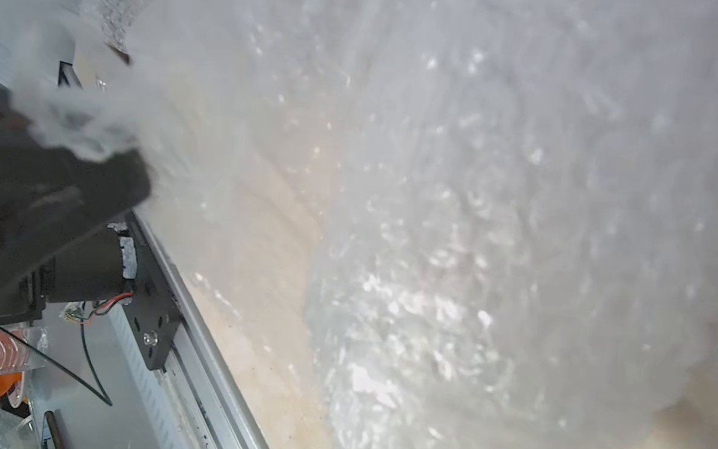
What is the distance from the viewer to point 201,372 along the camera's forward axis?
0.31 m

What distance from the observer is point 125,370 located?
40.4cm

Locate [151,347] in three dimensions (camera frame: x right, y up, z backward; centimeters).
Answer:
(-17.5, -9.9, -34.4)

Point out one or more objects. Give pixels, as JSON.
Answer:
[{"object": "sheet", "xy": [495, 216]}]

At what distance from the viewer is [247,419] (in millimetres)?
266

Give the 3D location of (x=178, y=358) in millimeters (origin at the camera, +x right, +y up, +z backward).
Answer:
(-149, -105, -334)

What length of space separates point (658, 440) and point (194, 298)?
0.30 metres

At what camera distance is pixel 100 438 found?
44.9 centimetres

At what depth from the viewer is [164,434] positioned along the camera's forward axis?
1.117 ft

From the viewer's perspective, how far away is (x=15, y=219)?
10.1 cm

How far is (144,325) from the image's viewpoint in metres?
0.35

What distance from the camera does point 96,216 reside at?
10.3cm

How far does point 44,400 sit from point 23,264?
27.78 inches
